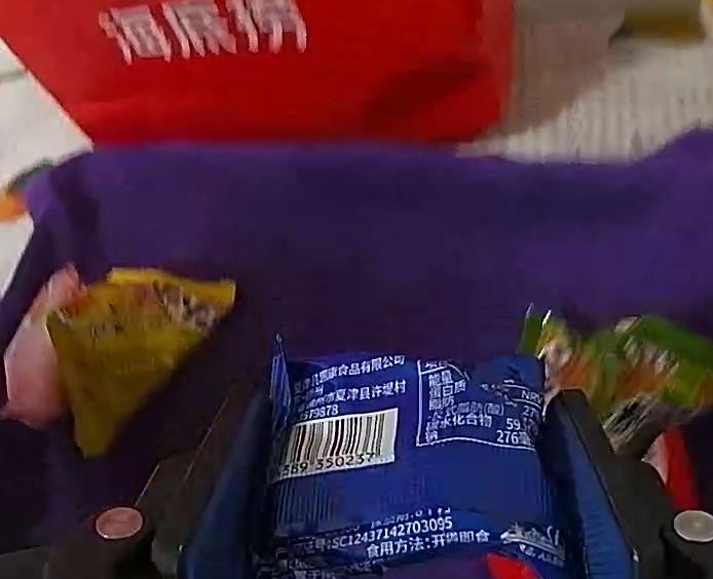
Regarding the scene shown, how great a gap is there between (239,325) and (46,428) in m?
0.106

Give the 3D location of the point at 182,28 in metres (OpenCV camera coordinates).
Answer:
(-0.071, -0.102, 0.230)

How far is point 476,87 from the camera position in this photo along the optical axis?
240mm

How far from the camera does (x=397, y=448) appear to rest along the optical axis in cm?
10.0

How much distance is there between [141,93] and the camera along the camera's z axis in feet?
0.912

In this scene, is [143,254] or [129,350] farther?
[143,254]

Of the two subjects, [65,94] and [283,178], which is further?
[65,94]

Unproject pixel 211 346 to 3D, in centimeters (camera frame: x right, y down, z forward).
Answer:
(-6.1, 2.4, 25.9)

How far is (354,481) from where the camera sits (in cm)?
9.7

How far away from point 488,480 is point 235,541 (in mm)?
40

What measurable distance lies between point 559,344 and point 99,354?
6.44 inches

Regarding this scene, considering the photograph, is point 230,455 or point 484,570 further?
point 484,570

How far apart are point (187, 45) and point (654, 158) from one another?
0.624ft

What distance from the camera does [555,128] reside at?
0.274 m

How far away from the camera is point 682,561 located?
0.228 feet

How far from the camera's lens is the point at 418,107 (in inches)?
9.88

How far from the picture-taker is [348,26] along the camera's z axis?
0.215m
